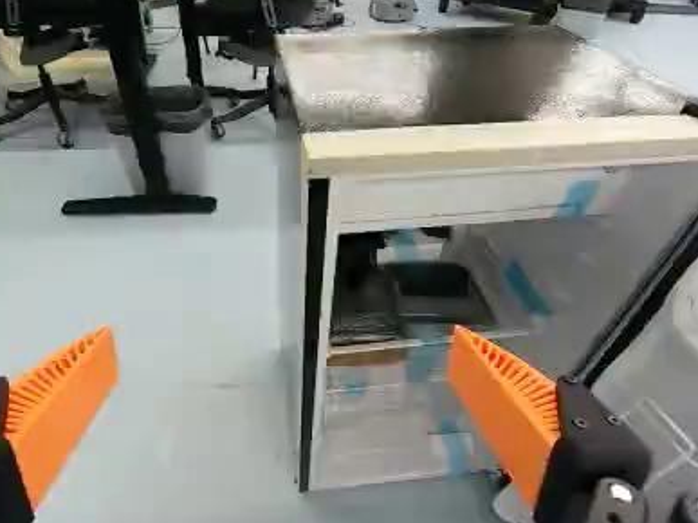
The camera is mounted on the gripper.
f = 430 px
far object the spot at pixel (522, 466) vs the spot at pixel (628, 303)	spot at pixel (628, 303)
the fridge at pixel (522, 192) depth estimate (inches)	21.8
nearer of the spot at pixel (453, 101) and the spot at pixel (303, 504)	spot at pixel (453, 101)
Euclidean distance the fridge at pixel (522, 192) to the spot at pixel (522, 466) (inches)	18.3
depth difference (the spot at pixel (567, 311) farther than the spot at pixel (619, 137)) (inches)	11.6
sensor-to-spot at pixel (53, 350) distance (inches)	40.8
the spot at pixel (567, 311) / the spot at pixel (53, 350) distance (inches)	45.9
